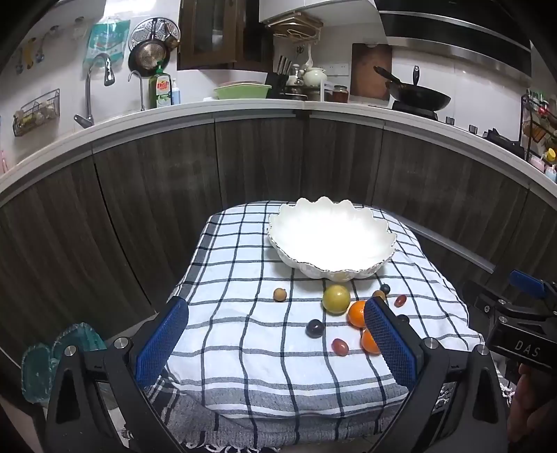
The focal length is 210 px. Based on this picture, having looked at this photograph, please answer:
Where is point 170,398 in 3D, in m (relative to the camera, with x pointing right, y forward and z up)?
(-0.143, 0.206, -0.221)

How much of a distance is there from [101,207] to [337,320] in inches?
25.54

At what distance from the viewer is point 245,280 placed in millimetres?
404

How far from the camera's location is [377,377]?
0.751ft

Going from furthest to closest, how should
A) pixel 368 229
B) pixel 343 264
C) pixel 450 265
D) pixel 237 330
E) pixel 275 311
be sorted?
pixel 450 265 > pixel 368 229 > pixel 343 264 > pixel 275 311 > pixel 237 330

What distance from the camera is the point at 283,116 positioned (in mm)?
791

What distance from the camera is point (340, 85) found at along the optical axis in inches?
41.26

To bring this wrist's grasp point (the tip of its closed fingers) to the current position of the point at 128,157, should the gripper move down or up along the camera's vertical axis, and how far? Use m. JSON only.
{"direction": "up", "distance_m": 0.255}

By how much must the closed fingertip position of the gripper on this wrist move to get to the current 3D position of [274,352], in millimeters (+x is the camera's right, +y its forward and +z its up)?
(-1, 145, -131)

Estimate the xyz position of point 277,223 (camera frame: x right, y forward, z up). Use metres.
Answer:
(0.005, 0.490, 0.031)

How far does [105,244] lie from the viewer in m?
0.50

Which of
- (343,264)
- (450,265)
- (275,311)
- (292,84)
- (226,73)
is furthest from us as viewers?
(292,84)

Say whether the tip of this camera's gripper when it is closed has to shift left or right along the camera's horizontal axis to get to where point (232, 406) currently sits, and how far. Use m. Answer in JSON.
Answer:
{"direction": "left", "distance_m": 0.053}

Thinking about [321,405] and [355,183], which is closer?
[321,405]

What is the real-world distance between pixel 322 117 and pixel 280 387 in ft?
3.00

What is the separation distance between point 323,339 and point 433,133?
2.279 feet

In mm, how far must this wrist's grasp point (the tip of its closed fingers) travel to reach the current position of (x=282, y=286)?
270

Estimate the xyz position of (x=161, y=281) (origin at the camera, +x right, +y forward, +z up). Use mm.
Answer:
(-424, 706, -164)

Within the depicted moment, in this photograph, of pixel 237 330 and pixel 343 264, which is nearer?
pixel 237 330

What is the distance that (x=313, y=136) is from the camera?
34.06 inches

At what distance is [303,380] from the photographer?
9.33 inches

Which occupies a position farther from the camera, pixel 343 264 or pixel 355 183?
pixel 355 183

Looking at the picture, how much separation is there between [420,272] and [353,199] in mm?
514

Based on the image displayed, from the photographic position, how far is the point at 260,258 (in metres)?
0.46

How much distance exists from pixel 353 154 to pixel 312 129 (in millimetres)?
225

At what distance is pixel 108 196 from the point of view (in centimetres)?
46.3

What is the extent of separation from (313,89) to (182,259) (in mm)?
1229
